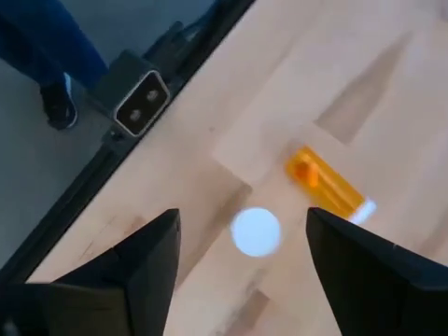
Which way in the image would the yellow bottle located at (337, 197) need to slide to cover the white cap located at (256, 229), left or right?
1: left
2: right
1

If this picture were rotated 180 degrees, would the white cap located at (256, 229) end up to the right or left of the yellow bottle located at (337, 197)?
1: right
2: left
1

